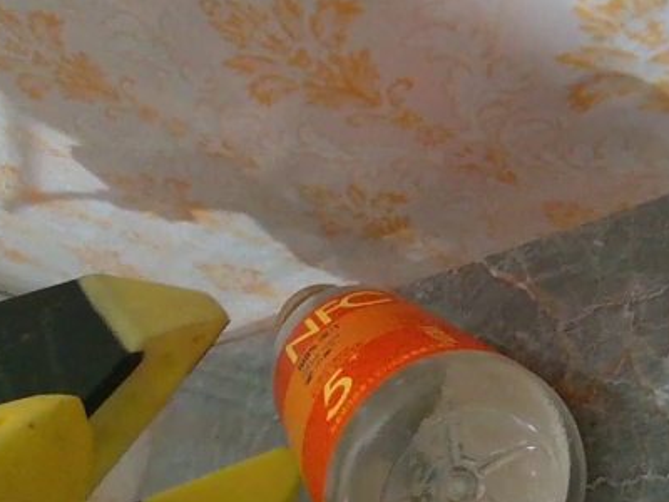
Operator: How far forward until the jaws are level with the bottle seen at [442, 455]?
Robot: 0.029 m.
